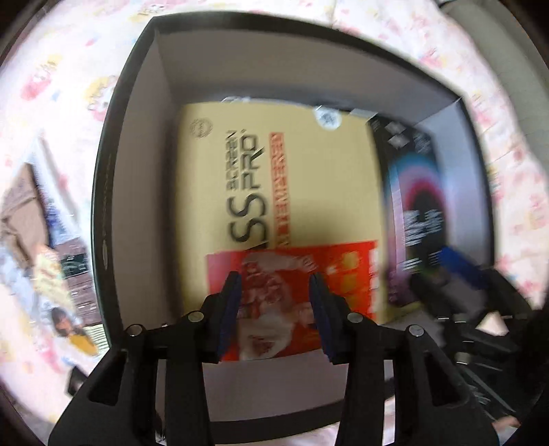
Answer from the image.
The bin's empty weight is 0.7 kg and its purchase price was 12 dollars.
From the camera, how far is the surface at column 338, row 255?
0.168 m
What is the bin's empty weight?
The bin's empty weight is 0.7 kg.
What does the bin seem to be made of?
Probably plastic
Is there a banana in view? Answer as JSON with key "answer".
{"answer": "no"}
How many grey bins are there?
There is one grey bin.
